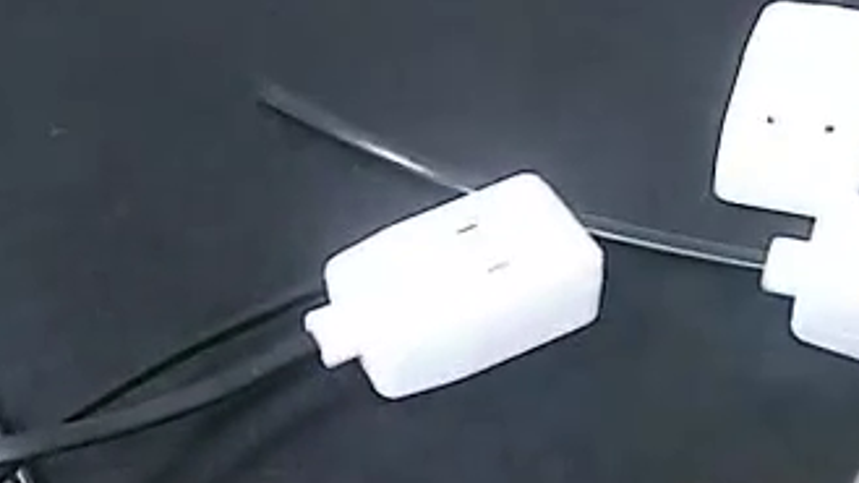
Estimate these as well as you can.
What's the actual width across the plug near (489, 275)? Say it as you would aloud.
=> thirty-four millimetres
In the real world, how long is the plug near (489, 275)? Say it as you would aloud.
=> fifty-seven millimetres
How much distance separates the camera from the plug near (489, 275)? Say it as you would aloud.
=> two hundred thirty-one millimetres
